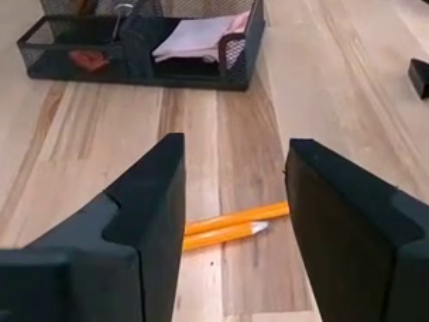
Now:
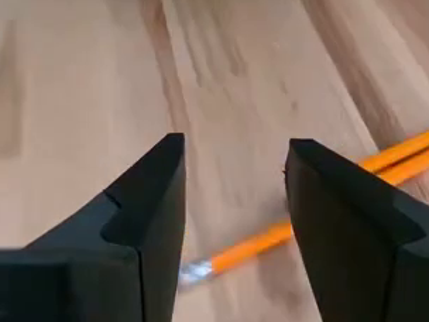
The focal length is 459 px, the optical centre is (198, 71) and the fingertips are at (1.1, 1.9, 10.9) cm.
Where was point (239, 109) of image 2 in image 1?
[65, 183]
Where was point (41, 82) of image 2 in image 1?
out of view
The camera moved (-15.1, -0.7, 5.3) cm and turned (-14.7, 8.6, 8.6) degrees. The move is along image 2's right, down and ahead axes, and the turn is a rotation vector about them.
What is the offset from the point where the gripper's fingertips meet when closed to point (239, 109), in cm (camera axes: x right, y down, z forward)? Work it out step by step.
Match in image 1: (65, 183)
Lens distortion: small
With the camera's turn undone = (65, 183) rotated by (14.7, -8.6, -8.6) degrees = (3, 90)
Shift in x = 3 - 239 = -236 px
Pixels from centre = 3 - 198 = -195 px
Depth = (focal length * move right - pixels from centre * move ahead) / shift = (459 * (-15.1) - (-195) * 5.3) / (-236) = (-6930.9 - (-1033.5)) / (-236) = -5897.4 / (-236) = 25.0 cm
Right of the camera = (x - centre x) * depth / focal length = (239 - 198) * 25.0 / 459 = 2.2 cm
Down from the camera = (y - centre y) * depth / focal length = (109 - 71) * 25.0 / 459 = 2.1 cm
From the fingertips = (right, down, depth) - fingertips = (2.2, 2.1, 25.0) - (1.1, 1.9, 10.9) = (1.1, 0.2, 14.1) cm
Would the fingertips close on that exact spot? no
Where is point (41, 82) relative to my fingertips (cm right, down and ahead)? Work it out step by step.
Match in image 1: out of view, so can't triangulate
Depth by eye: about 28.0 cm
Right of the camera = (x - centre x) * depth / focal length = (41 - 198) * 28.0 / 459 = -9.6 cm
Down from the camera = (y - centre y) * depth / focal length = (82 - 71) * 28.0 / 459 = 0.7 cm
From the fingertips = (right, down, depth) - fingertips = (-9.6, 0.7, 28.0) - (1.1, 1.9, 10.9) = (-10.7, -1.2, 17.1) cm
Would the fingertips close on that exact spot? no
